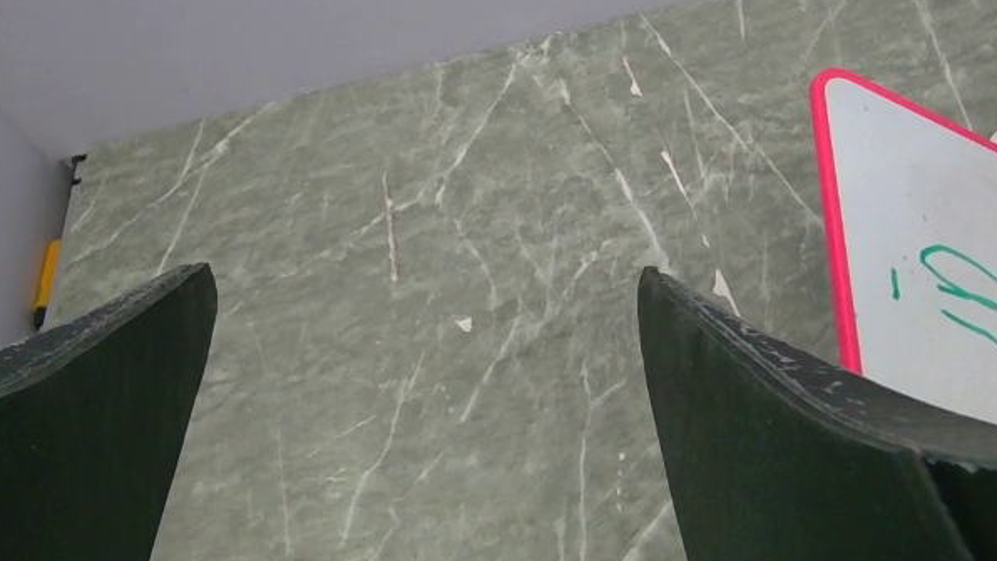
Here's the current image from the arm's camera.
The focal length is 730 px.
Measured against the claw, the whiteboard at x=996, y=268 lies right.
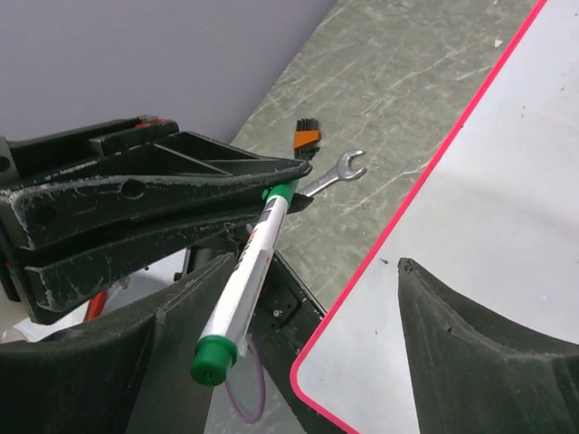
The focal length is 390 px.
Measured against the claw, the marker lies left.
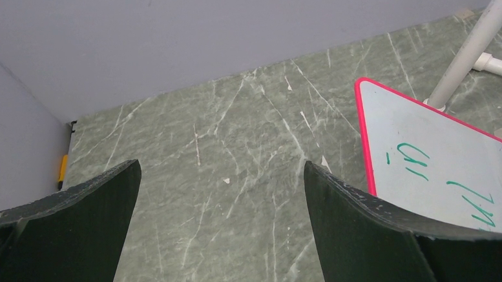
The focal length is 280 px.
Measured against the claw, the whiteboard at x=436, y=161 lies right.
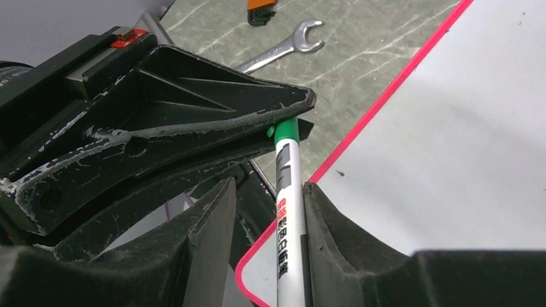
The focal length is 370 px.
Measured against the claw, the wrench lies right.
